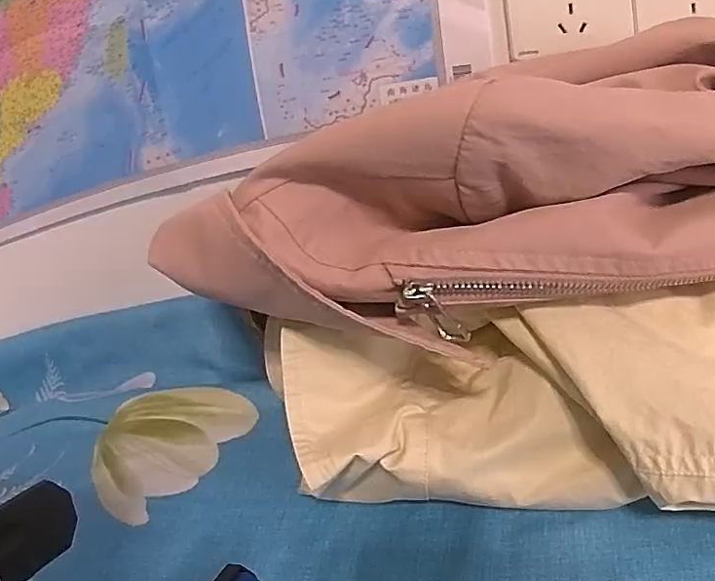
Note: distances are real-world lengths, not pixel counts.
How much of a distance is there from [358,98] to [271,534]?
0.260 meters

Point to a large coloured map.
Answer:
(64, 18)

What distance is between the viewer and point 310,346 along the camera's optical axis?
9.36 inches

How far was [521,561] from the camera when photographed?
0.194m

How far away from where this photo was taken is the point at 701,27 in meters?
0.256

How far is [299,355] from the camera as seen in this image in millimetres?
237

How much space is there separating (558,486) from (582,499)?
11 millimetres

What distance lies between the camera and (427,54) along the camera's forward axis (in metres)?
0.351

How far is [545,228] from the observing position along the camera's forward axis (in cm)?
19.7

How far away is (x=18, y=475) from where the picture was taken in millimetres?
352

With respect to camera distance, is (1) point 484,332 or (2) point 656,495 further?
(1) point 484,332

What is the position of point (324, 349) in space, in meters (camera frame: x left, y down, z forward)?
(0.013, 0.023, 0.238)

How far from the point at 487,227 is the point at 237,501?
0.572 feet

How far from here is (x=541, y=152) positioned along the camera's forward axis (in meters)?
0.199

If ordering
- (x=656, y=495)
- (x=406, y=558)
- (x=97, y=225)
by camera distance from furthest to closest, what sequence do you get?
(x=97, y=225), (x=406, y=558), (x=656, y=495)

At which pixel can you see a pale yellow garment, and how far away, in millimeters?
(697,398), 163 millimeters

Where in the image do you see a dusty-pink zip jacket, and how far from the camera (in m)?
(600, 193), 0.203 m

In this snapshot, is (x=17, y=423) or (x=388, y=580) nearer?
(x=388, y=580)

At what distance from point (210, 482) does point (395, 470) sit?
12.1 centimetres

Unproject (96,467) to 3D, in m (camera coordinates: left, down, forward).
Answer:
(0.168, 0.099, 0.337)
